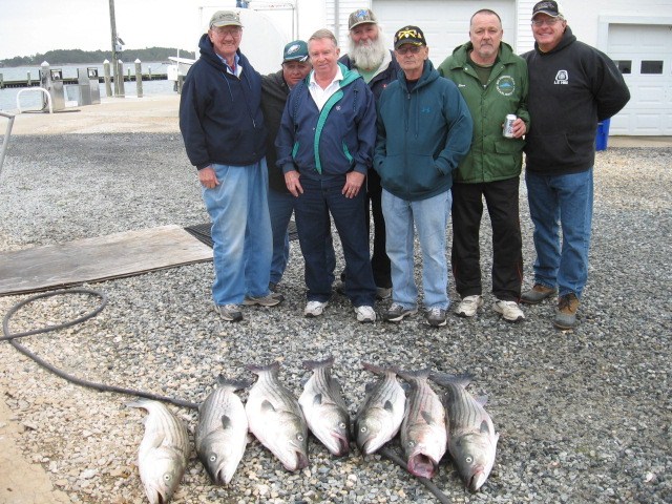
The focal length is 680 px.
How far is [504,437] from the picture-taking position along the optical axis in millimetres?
3680

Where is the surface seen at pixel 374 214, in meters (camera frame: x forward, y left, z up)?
(5.52, -0.31, 0.30)

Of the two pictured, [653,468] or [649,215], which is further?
[649,215]

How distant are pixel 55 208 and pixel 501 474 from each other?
25.3 feet

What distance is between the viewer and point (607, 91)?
479 cm

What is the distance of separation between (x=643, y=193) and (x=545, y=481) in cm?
765

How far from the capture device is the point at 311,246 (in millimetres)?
5234

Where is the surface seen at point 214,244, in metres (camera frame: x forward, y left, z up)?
(5.27, 0.94, 0.06)

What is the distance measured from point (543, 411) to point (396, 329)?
140 centimetres

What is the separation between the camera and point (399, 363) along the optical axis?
4520 mm

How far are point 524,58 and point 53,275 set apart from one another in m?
4.53

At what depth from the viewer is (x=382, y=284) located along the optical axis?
575 cm

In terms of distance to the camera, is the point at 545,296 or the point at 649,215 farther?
the point at 649,215

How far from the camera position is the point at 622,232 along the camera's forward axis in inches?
306

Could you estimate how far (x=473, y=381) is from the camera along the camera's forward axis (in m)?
4.30

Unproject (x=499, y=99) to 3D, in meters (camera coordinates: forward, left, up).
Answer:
(4.79, -1.15, 1.07)

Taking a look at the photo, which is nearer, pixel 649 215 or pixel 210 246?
pixel 210 246

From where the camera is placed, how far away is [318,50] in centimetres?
464

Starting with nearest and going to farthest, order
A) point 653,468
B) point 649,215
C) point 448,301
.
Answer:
point 653,468 → point 448,301 → point 649,215

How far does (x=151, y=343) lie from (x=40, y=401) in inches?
36.9

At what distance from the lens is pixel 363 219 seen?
512 centimetres

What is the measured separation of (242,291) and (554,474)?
2.79 m

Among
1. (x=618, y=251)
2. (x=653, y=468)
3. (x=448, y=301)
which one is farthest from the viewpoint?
(x=618, y=251)
